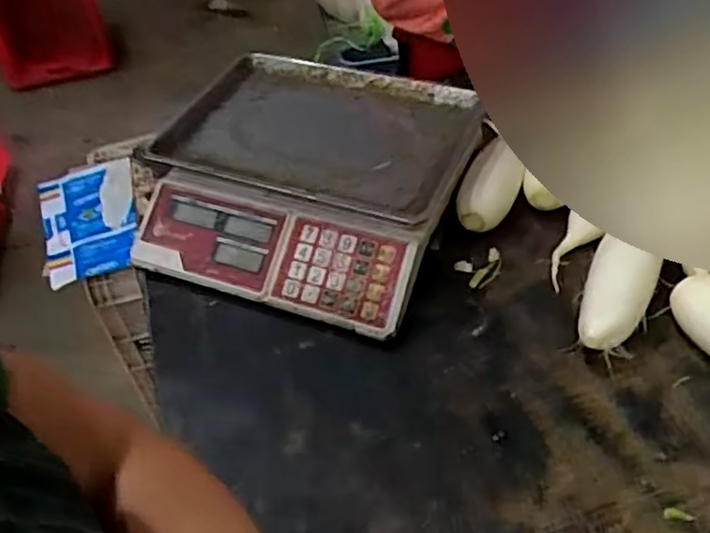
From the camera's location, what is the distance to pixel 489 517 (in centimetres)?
53.3

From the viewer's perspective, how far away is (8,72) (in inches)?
95.75

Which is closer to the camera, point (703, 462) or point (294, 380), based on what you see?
point (703, 462)

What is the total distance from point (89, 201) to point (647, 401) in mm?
983

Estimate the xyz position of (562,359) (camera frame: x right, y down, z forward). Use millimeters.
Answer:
(192, 87, 624)

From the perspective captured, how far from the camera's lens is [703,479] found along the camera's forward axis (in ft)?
1.775

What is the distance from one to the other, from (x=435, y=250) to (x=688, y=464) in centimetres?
31.7

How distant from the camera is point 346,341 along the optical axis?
0.661m

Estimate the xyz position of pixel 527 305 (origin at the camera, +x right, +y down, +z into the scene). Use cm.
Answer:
(17.5, 3.9, 68.0)

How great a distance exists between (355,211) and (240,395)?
212mm

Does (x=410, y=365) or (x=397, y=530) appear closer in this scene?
(x=397, y=530)

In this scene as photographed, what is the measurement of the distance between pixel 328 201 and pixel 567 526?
0.361 m

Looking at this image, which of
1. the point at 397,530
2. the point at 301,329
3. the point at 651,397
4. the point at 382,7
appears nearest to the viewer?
the point at 397,530

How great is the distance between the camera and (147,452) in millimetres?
402

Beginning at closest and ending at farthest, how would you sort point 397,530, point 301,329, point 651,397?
1. point 397,530
2. point 651,397
3. point 301,329

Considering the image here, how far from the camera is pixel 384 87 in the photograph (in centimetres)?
80.7

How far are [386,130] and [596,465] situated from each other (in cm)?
40.6

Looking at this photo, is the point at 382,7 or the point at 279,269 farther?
the point at 382,7

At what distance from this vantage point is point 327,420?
60.7cm

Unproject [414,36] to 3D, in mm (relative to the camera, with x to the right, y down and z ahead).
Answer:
(78, -304, 886)

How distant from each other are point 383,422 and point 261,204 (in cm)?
26.1

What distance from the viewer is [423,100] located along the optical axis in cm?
78.7

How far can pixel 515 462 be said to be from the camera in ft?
1.858
